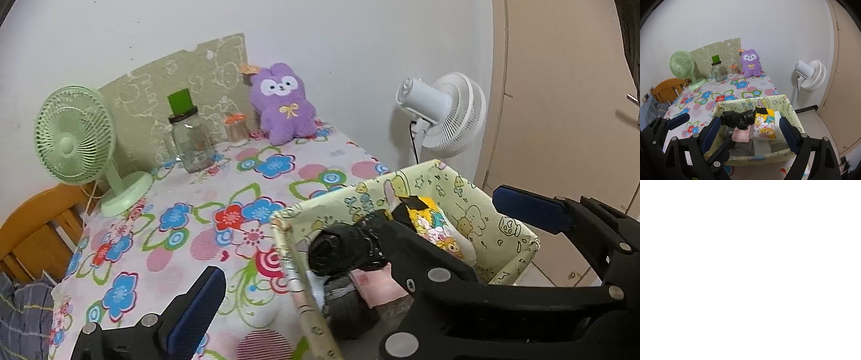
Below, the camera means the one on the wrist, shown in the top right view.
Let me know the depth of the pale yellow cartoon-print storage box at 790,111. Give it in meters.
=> Around 0.178 meters
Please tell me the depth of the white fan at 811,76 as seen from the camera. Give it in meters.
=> Around 0.515 meters
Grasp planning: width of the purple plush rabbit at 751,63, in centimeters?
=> Around 12.9 centimeters
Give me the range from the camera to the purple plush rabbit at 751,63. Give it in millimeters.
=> Around 544 millimeters
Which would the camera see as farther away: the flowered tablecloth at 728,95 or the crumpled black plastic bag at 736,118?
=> The flowered tablecloth
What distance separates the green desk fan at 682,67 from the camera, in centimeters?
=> Around 40.8 centimeters
